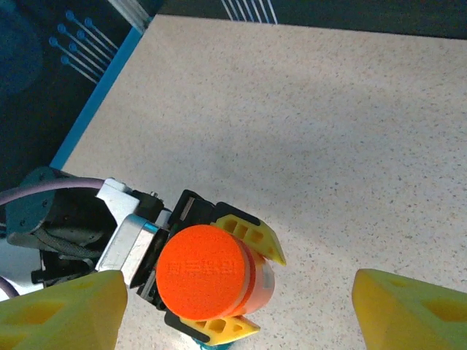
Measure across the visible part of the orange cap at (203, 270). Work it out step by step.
Actual size ≈ 4.8 cm
Edge pixels: (202, 224), (206, 319)
Size in the image = √((206 − 202)² + (319 − 224)²) = 95 px
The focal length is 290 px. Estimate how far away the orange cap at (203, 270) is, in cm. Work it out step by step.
Distance = focal length × actual size ÷ size in the image = 290 × 4.8 ÷ 95 = 14.7 cm
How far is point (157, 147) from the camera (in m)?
0.574
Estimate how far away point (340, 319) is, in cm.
34.4
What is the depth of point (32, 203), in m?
0.219
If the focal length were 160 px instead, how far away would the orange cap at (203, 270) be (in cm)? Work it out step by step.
Distance = focal length × actual size ÷ size in the image = 160 × 4.8 ÷ 95 = 8.1 cm
